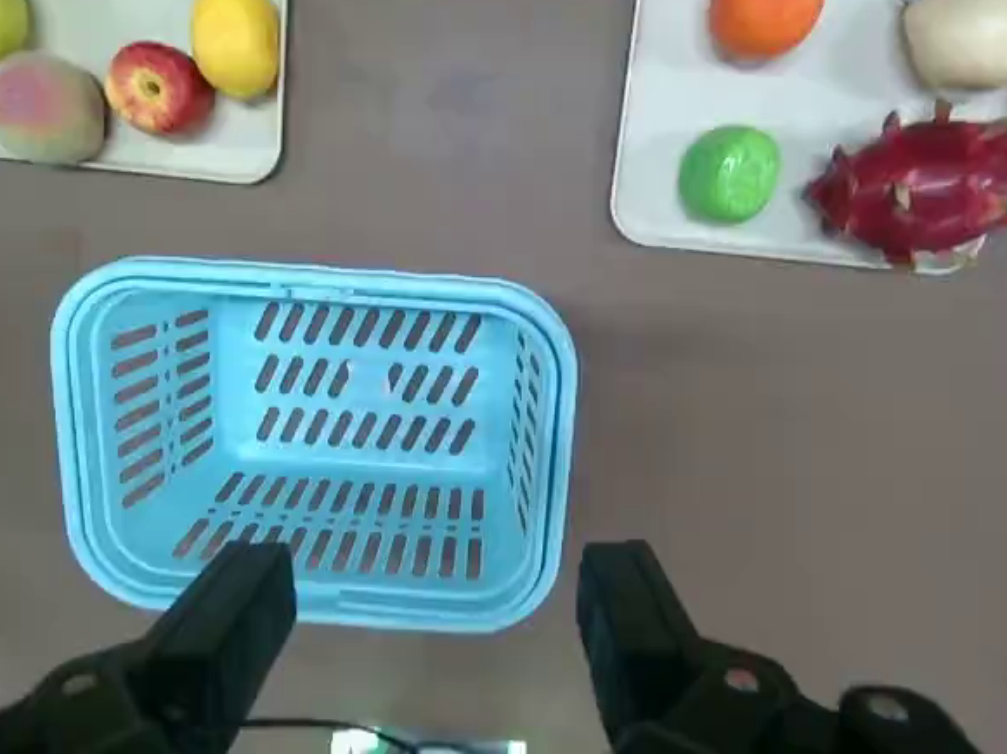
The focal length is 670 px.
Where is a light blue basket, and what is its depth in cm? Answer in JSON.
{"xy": [316, 442], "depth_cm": 60.3}
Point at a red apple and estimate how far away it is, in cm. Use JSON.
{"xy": [160, 87], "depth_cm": 48.8}
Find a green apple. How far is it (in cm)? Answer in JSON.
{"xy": [727, 170], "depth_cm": 47.8}
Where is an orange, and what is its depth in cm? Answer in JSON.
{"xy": [766, 0], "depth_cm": 45.0}
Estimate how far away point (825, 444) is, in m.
0.589
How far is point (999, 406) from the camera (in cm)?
57.6
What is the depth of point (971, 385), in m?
0.573
